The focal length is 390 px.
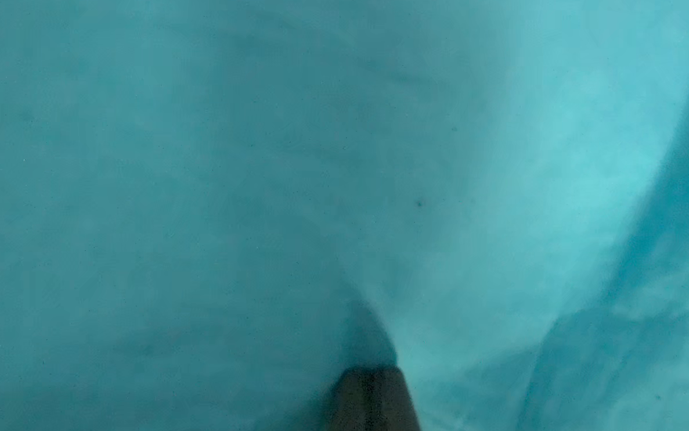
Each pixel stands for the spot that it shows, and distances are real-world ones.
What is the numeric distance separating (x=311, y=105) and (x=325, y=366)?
0.178 ft

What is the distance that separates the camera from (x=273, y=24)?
68 mm

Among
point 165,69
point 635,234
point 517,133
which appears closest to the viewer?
point 165,69

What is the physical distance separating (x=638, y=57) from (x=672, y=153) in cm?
3.0

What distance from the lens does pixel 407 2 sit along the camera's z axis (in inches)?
2.82

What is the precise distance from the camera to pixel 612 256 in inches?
4.27

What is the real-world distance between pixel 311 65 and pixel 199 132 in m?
0.024

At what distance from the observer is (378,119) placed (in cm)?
7.7

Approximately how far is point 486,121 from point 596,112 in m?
0.033

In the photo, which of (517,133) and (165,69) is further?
(517,133)

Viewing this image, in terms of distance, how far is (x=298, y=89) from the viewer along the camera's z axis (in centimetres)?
7.2

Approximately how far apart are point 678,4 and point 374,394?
0.130 meters

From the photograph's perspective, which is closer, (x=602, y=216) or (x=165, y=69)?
(x=165, y=69)

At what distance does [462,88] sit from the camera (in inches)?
3.14

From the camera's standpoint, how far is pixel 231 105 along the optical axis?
7.0cm

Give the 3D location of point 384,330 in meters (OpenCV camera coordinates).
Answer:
(0.010, 0.025, 0.095)

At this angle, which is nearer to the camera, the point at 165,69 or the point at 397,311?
the point at 165,69

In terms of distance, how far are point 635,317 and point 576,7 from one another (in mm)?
87

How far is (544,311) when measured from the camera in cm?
10.8

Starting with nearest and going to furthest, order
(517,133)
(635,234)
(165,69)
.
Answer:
1. (165,69)
2. (517,133)
3. (635,234)

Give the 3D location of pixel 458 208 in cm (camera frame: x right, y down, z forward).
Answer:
(2.7, -0.2, 9.0)

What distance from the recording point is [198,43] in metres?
0.066

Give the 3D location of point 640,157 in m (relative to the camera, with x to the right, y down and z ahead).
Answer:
(0.081, -0.015, 0.102)
